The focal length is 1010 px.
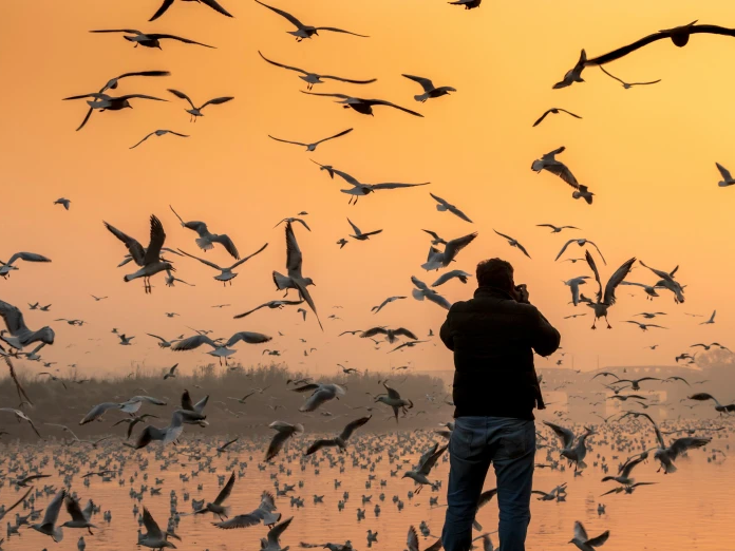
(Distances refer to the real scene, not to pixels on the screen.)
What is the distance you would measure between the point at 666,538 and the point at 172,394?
34.5 metres

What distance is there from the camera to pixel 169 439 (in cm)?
1039

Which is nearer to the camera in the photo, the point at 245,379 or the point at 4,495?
the point at 4,495

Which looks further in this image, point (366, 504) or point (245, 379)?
point (245, 379)

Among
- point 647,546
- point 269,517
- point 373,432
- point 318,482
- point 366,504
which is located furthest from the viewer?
point 373,432

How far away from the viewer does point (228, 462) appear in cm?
3443

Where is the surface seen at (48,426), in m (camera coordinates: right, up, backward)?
(-13.64, -6.47, -43.14)

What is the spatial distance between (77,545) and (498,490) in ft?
45.2

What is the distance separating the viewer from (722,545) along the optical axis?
21.3 m

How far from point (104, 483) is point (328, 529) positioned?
9.58m

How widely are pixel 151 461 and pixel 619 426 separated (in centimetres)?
3751

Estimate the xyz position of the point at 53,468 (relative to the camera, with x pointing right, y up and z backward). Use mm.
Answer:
(-9780, -6001, -31447)

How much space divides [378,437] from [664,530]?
27390 millimetres

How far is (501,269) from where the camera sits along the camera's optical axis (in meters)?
7.71

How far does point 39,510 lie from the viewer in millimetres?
22699

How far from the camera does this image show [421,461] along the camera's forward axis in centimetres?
1182

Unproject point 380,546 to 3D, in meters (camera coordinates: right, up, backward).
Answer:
(0.25, -5.13, -19.08)

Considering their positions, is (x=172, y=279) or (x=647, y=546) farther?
(x=647, y=546)

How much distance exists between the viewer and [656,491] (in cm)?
3036

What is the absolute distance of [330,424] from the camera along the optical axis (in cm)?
5482

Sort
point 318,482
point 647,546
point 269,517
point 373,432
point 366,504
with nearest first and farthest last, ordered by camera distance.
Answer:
1. point 269,517
2. point 647,546
3. point 366,504
4. point 318,482
5. point 373,432

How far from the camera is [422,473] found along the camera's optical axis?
38.3ft

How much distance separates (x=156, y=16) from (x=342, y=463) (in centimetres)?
2702
